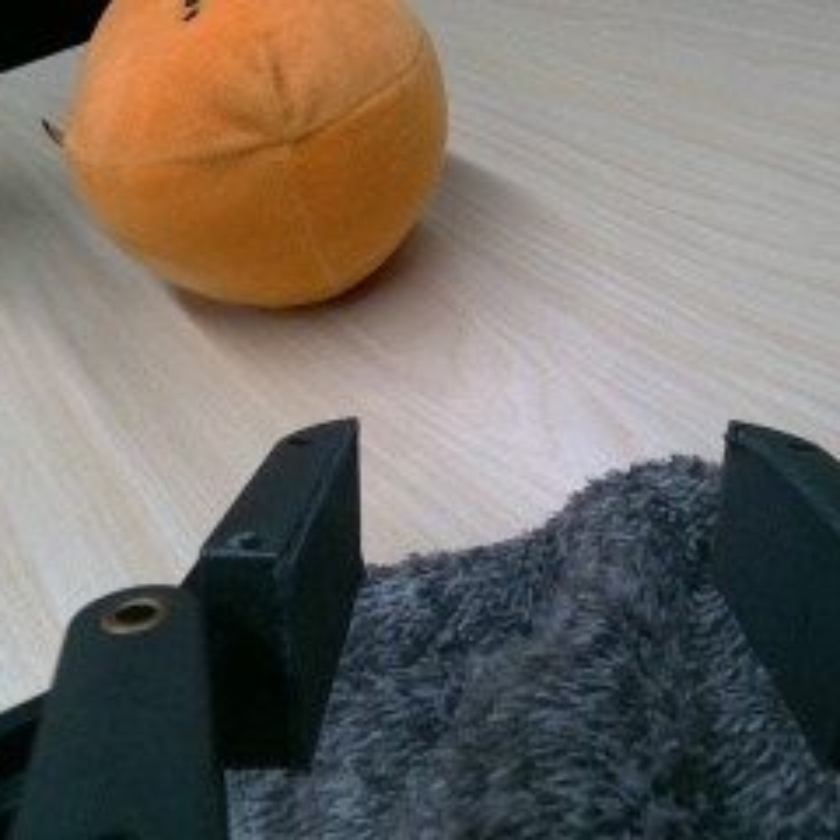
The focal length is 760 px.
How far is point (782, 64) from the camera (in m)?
0.371
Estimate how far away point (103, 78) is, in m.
0.221
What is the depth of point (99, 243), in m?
0.335
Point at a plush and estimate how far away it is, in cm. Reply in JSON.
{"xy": [257, 148], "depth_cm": 21.2}
